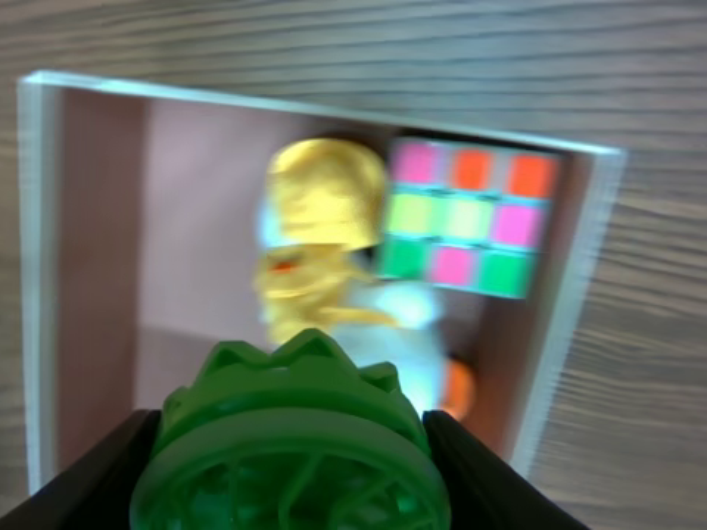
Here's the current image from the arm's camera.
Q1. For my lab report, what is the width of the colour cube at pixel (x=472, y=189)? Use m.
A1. 0.058 metres

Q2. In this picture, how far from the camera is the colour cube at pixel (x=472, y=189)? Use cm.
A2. 17.8 centimetres

